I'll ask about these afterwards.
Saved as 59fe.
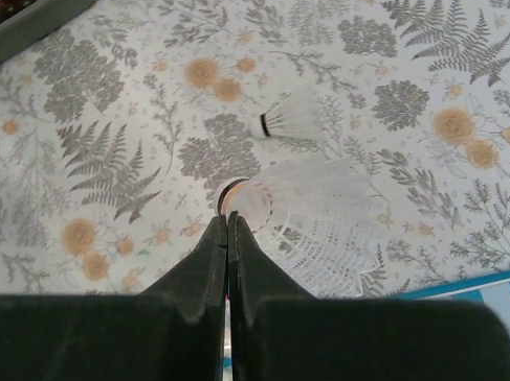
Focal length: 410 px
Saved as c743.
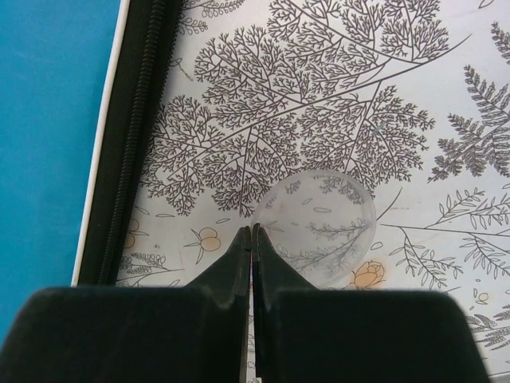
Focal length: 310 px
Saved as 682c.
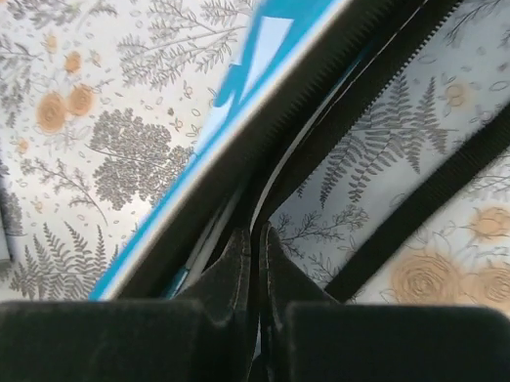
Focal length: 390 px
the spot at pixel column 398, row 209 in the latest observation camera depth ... 24.9 centimeters.
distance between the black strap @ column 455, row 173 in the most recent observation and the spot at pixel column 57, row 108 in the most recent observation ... 35.5 centimeters.
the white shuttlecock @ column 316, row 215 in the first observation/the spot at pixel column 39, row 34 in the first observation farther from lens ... The spot at pixel column 39, row 34 in the first observation.
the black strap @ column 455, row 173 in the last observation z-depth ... 23.5 centimeters.
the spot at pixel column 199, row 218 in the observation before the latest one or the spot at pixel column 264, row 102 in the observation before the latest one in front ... The spot at pixel column 264, row 102 in the observation before the latest one.
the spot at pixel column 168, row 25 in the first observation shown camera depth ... 50.7 centimeters.
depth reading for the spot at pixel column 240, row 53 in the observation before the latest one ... 13.5 centimeters.
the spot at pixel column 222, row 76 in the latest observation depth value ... 30.1 centimeters.
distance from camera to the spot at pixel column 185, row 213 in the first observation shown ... 44.9 centimeters.
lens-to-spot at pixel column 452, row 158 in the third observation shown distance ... 23.6 centimeters.
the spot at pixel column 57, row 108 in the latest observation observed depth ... 37.6 centimeters.
